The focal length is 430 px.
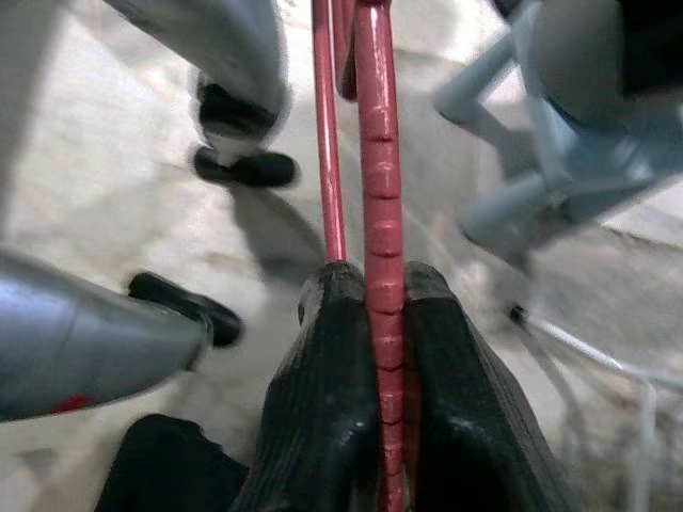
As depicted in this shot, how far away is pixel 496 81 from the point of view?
29.64 inches

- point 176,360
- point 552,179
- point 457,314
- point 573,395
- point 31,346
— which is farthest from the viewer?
point 573,395

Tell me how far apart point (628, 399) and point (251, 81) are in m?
0.93

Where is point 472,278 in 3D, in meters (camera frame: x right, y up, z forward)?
(0.253, -0.052, 0.830)

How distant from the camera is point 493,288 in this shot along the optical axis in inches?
32.91

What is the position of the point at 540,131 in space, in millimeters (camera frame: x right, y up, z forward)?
(292, 175, 626)

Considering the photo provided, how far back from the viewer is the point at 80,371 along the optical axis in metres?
0.27

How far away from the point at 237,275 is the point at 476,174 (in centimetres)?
50.5

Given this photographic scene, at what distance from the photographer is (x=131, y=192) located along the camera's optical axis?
2.421ft

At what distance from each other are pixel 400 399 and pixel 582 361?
925mm

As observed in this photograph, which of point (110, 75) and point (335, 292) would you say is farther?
point (110, 75)

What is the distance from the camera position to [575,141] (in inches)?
23.53

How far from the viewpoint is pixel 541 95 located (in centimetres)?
61.1

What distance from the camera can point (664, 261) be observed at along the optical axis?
914 millimetres

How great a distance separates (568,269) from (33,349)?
898mm

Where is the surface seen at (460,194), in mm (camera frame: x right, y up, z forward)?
(236, 112, 849)

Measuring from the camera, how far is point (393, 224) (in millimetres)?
73

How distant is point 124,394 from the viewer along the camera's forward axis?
1.046ft

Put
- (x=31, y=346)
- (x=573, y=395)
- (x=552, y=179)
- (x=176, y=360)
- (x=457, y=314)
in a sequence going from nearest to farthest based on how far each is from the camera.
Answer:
(x=457, y=314) → (x=31, y=346) → (x=176, y=360) → (x=552, y=179) → (x=573, y=395)

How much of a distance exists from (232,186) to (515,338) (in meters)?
0.60

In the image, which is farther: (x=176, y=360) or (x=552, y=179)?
(x=552, y=179)

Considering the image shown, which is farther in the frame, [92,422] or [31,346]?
[92,422]

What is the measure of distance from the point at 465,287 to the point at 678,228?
515 mm
